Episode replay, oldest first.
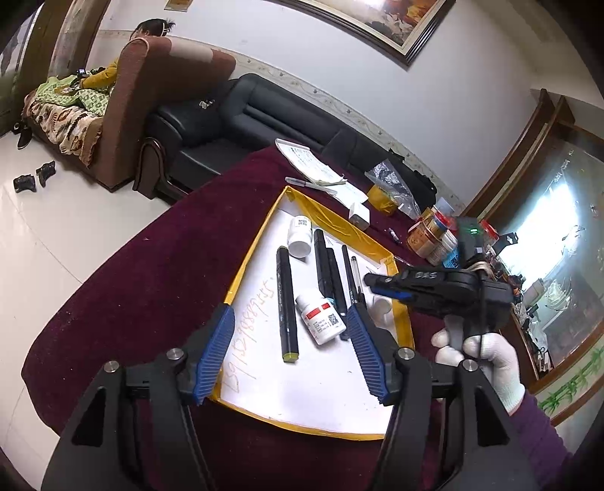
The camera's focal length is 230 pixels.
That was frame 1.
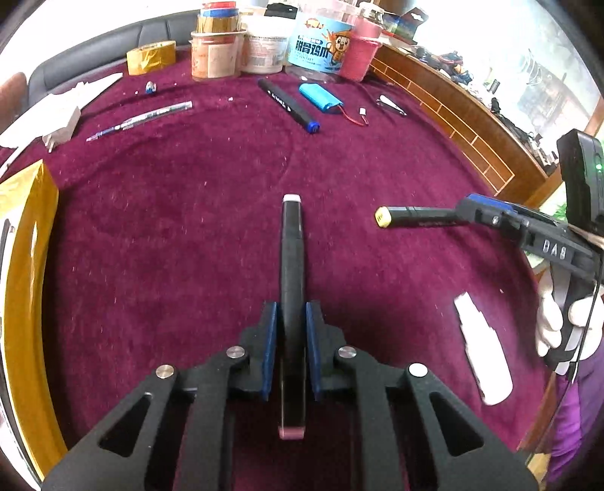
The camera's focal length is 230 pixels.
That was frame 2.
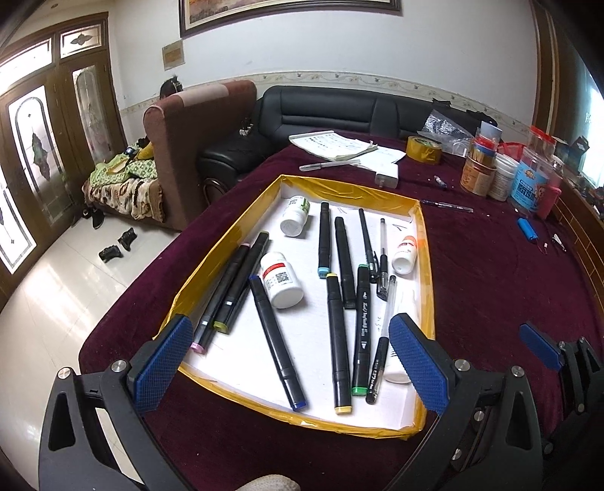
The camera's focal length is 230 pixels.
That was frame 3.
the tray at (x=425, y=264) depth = 22.8 cm
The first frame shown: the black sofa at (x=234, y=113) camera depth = 133.3 cm
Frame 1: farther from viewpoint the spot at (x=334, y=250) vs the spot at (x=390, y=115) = the spot at (x=390, y=115)
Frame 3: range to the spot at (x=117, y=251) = 140.2 cm
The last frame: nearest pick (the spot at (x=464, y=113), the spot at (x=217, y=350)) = the spot at (x=217, y=350)
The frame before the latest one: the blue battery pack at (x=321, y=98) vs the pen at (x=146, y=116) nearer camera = the pen
